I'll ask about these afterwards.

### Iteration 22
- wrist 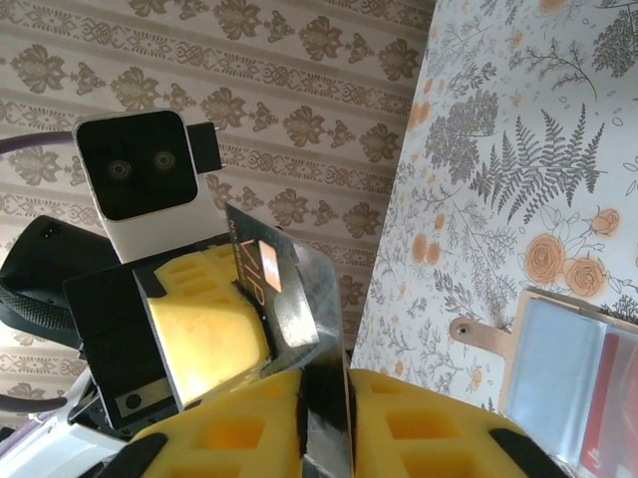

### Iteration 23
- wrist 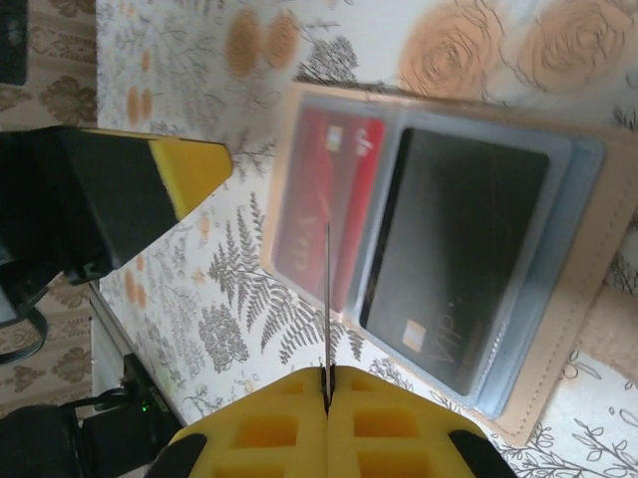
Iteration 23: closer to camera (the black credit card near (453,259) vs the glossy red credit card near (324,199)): the black credit card
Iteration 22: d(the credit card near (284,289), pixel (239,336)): 1.1 inches
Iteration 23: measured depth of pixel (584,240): 4.5 inches
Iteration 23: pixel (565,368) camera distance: 4.7 inches
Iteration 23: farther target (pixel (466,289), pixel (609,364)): pixel (466,289)
